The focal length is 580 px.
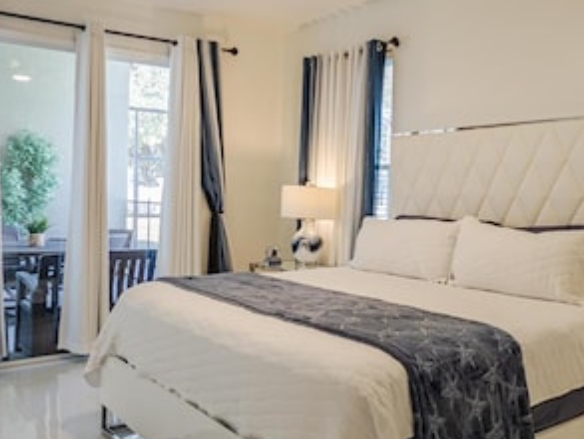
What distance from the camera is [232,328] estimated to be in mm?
2334

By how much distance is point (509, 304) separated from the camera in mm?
2761

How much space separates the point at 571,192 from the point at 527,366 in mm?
1490

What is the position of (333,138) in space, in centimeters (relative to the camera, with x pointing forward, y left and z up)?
(496, -37, 70)

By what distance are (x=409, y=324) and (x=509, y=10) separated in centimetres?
242

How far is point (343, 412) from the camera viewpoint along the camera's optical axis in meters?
1.73

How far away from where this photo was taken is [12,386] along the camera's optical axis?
4.00 meters

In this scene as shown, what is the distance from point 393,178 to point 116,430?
8.34 feet

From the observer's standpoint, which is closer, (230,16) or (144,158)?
(230,16)

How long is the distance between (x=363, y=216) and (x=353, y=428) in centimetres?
301

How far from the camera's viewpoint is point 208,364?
2302mm

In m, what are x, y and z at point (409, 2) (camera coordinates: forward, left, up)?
(4.30, -0.90, 1.65)

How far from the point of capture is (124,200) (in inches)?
293

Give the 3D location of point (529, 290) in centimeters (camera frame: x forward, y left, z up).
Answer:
(292, -120, -35)

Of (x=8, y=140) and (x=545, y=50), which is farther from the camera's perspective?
(x=8, y=140)

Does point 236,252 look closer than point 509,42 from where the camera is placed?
No

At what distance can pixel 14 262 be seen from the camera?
5.62m

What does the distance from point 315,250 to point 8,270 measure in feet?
10.1

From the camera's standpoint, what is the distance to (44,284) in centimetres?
494

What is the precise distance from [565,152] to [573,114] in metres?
0.24

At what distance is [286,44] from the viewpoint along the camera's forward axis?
18.4 feet

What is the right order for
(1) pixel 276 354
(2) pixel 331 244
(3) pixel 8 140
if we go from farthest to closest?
(3) pixel 8 140 > (2) pixel 331 244 > (1) pixel 276 354

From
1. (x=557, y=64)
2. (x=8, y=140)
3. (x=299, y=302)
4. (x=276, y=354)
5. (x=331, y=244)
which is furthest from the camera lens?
(x=8, y=140)
